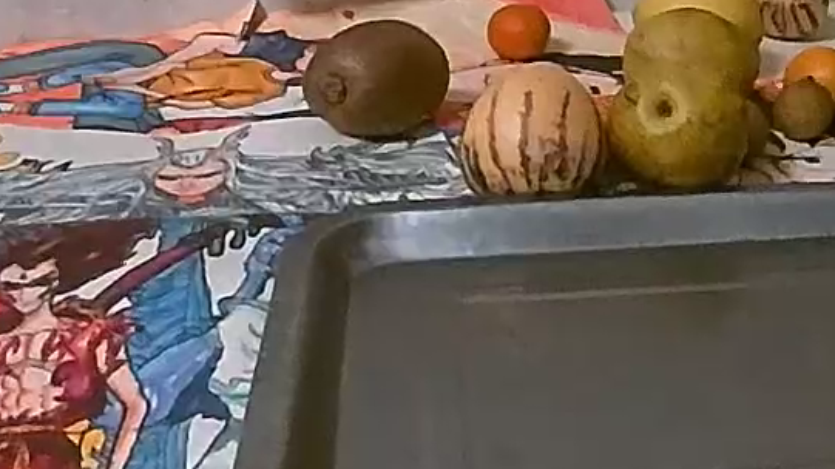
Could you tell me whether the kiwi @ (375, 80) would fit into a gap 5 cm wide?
no
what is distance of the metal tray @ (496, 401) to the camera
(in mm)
310 mm
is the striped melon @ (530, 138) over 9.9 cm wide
no
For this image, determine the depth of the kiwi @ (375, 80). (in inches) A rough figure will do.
19 in
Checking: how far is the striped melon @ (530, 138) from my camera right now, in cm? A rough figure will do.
39 cm
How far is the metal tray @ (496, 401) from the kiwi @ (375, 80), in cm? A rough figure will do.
21 cm
